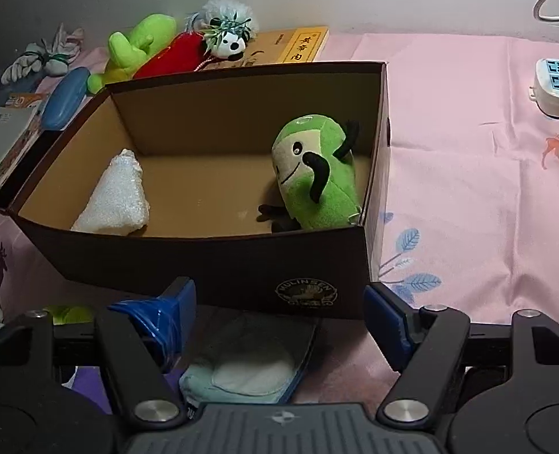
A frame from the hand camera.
Between the point at (313, 39) and the point at (530, 240), the one more in the foreground is the point at (530, 240).
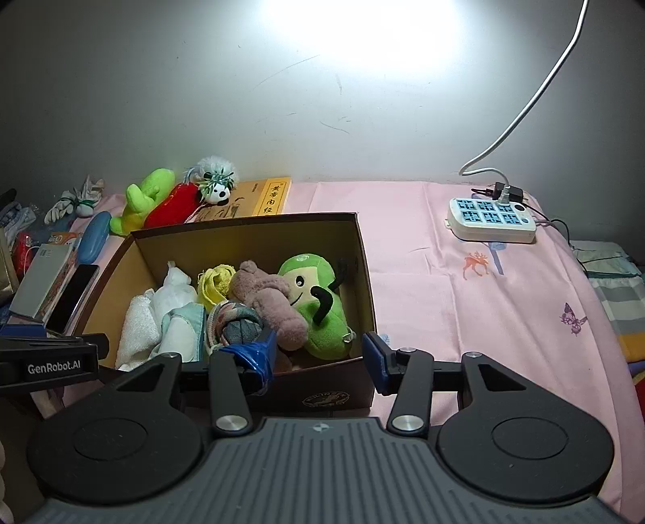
Between the point at (101, 459) and the point at (393, 100), the one more in the foreground is the point at (101, 459).
